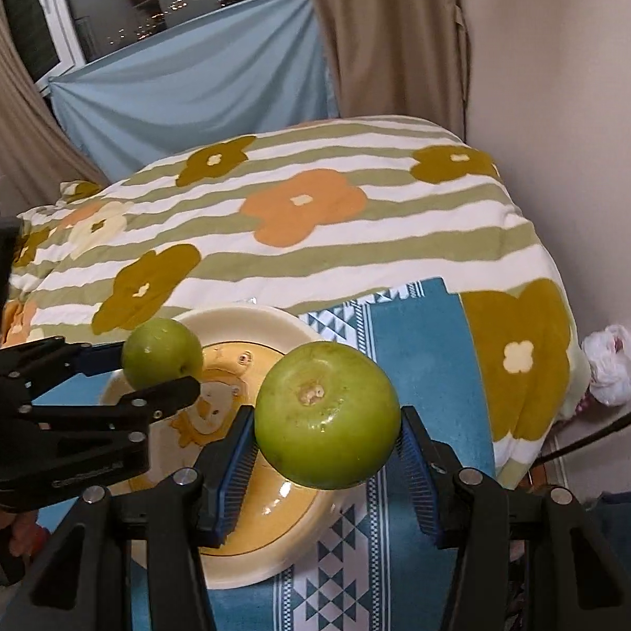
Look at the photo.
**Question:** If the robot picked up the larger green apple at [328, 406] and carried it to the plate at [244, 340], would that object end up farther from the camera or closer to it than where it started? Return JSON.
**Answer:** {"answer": "farther"}

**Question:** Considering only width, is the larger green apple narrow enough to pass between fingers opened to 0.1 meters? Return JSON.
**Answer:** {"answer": true}

